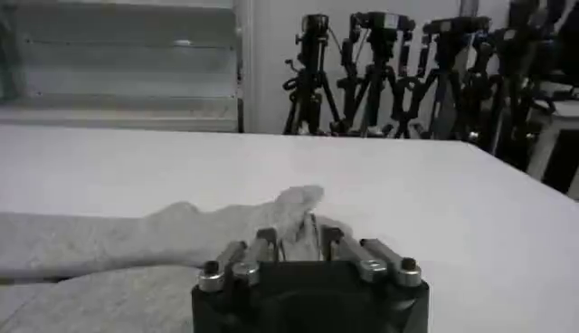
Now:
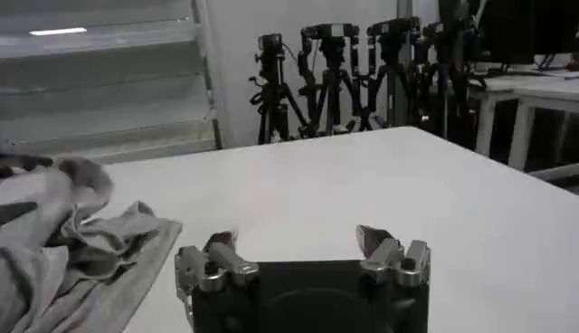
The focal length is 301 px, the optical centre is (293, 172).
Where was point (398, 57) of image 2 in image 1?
[454, 62]
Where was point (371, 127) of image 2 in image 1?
[409, 135]
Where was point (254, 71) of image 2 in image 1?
[292, 54]
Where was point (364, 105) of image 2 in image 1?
[405, 109]
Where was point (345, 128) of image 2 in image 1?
[380, 131]
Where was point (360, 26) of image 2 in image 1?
[416, 21]
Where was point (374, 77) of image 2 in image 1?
[423, 80]
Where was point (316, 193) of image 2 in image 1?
[340, 210]
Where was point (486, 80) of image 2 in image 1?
[554, 102]
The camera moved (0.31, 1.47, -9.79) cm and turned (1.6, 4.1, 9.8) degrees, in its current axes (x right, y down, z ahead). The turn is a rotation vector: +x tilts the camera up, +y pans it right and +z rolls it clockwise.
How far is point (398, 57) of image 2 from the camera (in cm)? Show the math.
In image 1: (454, 62)
Lens distortion: small
Without the rotation = (454, 62) rotated by (-1.6, -4.1, -9.8) degrees = (407, 52)
Parallax in x = 407 - 398 = 9 px, too small to triangulate
Depth ≈ 130.2 cm
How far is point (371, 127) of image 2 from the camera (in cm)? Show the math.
In image 1: (409, 135)
Lens distortion: small
Without the rotation = (409, 135) rotated by (-1.6, -4.1, -9.8) degrees = (378, 127)
Parallax in x = 378 - 371 = 7 px, too small to triangulate
Depth ≈ 143.3 cm
